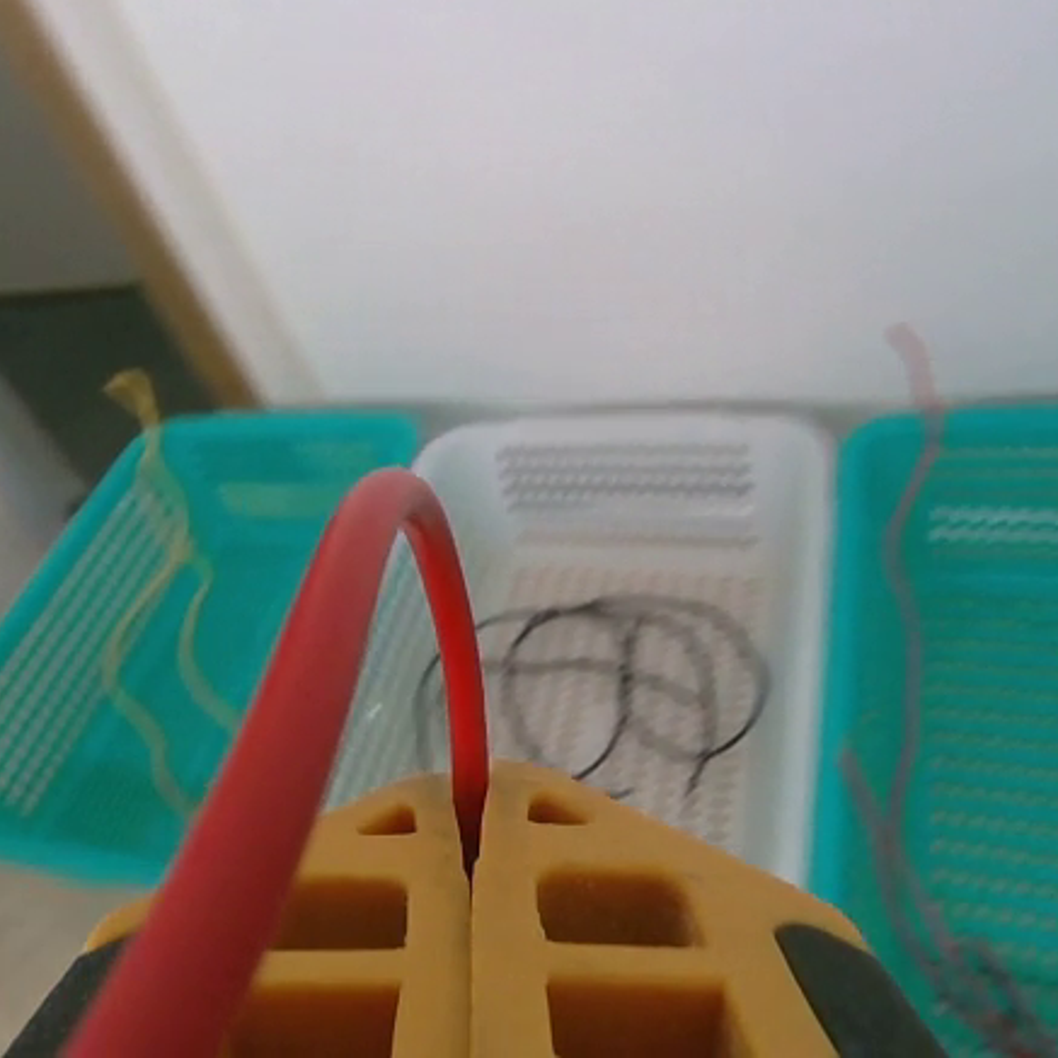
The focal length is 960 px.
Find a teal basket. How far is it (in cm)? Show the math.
Position in the image: (25, 768)
Edge pixels: (5, 859), (271, 414)
Apparent size = sqrt((271 - 5)^2 + (859 - 414)^2) = 518 px
Real size: about 35.3 cm
Distance from the camera = focal length * real size / apparent size = 960 * 35.3 / 518 = 65.4 cm
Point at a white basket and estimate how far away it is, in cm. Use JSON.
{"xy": [698, 507], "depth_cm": 61.5}
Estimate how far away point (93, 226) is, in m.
2.913
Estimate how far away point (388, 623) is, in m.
0.585
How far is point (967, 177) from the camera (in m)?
0.509
